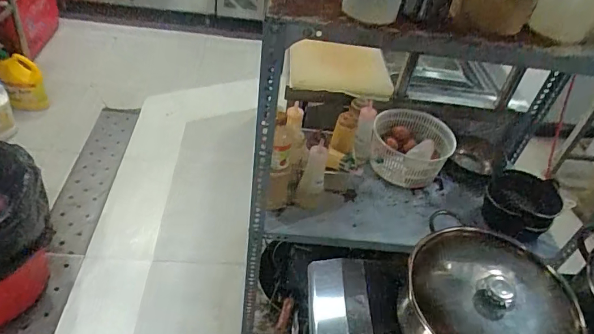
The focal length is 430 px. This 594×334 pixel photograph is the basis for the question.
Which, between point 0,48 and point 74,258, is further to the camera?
point 0,48

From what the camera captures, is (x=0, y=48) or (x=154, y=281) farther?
(x=0, y=48)

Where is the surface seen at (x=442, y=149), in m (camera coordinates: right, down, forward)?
(0.418, -0.051, 1.251)

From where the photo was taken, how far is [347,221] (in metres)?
1.086

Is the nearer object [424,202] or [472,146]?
[424,202]

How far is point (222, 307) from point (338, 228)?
2.248ft

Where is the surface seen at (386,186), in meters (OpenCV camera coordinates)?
(0.241, 0.053, 1.170)

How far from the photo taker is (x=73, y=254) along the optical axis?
5.367 feet

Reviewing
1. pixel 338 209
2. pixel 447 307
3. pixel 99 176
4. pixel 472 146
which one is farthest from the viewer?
pixel 99 176

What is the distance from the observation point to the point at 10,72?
215.4cm

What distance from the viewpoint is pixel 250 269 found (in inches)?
54.21

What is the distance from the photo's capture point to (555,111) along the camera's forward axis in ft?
4.234

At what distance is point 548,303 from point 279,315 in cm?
88.6

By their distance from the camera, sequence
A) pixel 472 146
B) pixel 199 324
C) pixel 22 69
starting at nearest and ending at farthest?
pixel 472 146 < pixel 199 324 < pixel 22 69

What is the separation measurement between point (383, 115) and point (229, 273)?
0.824 meters

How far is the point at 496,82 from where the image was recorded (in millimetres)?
1254

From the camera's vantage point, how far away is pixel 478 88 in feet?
4.171

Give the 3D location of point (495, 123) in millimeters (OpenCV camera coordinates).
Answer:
(593, -131, 1300)

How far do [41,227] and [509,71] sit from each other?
147.9cm

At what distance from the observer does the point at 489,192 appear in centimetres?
117.6

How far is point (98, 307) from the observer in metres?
1.556

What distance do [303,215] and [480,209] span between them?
48.4 centimetres

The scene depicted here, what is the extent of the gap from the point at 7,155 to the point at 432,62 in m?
1.386
